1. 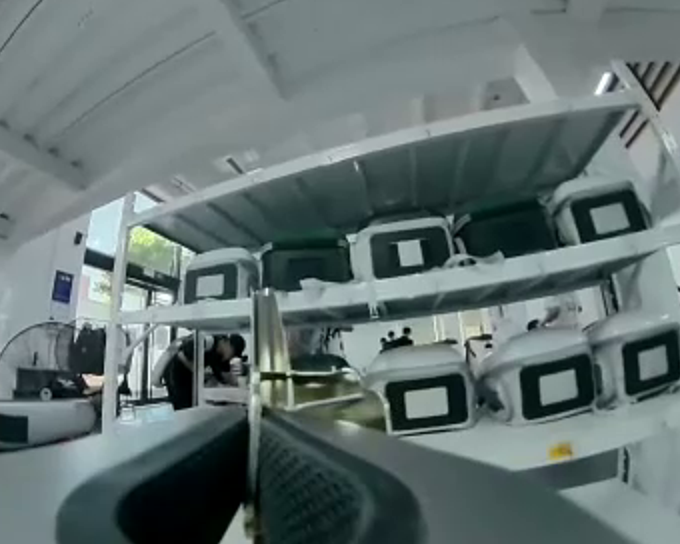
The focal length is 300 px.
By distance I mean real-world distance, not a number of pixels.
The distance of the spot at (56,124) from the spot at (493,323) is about six hundred seventeen centimetres.
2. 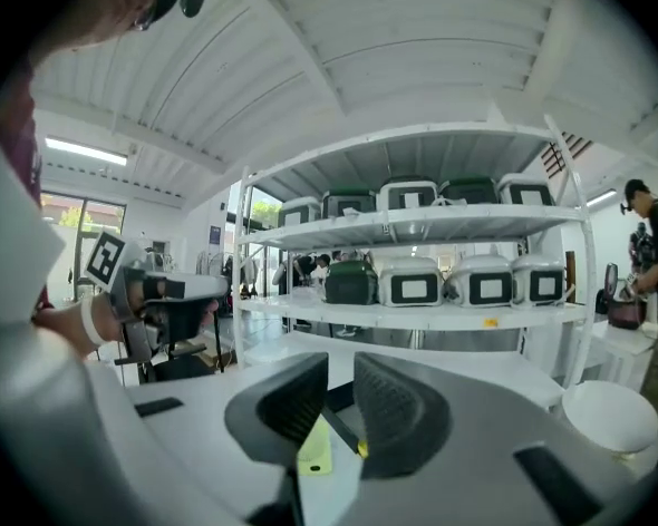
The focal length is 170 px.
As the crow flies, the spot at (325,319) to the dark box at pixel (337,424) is forty-three centimetres.
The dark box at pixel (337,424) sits forty-three centimetres from the camera.
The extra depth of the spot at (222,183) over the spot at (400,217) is one hundred seventy-three centimetres.
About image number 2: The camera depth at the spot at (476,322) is forty-seven centimetres.
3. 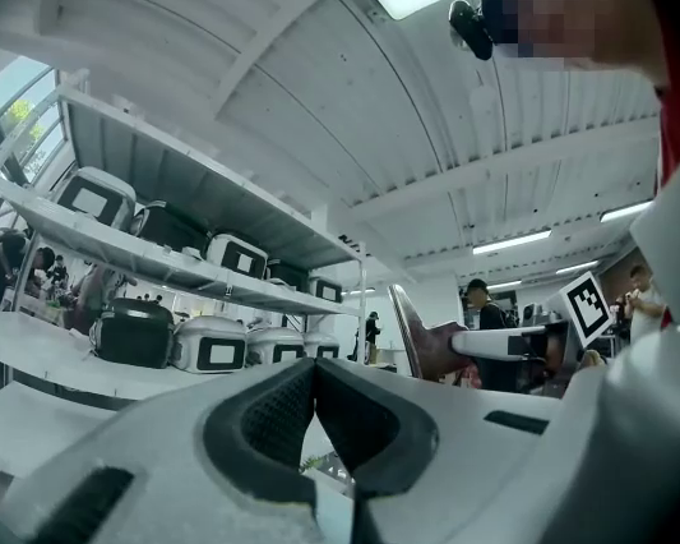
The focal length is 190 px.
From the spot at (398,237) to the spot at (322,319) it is two hundred twenty-six centimetres.
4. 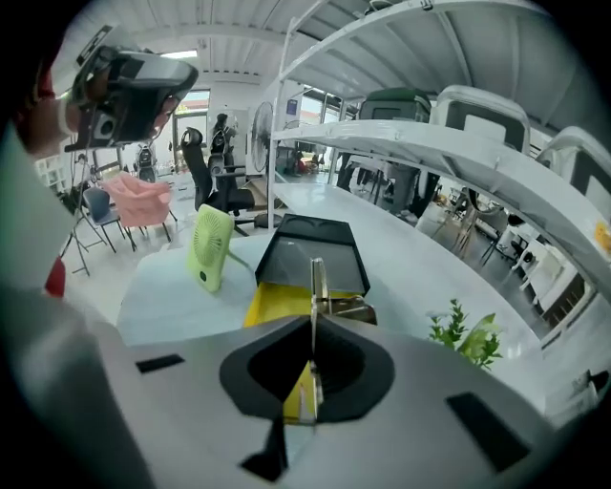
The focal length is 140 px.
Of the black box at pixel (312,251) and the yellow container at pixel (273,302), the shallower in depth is the yellow container.
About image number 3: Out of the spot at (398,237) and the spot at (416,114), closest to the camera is the spot at (416,114).
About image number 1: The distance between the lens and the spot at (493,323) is five hundred seven centimetres.
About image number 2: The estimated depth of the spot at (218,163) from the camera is two hundred twelve centimetres.
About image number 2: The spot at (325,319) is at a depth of seventy-five centimetres.
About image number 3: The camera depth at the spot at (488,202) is two hundred twenty centimetres.
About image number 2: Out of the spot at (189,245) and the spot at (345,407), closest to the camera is the spot at (345,407).
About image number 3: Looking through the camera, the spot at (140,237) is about forty-five centimetres away.
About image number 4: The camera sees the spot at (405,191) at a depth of one hundred seventy-four centimetres.
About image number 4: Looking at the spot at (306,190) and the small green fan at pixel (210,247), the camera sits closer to the small green fan at pixel (210,247).
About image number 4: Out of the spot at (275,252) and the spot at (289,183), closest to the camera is the spot at (275,252).
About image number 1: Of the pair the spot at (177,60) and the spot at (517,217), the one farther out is the spot at (177,60).
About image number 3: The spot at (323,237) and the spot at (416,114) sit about one hundred thirty-four centimetres from each other.
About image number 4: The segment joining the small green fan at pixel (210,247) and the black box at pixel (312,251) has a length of twenty-two centimetres.
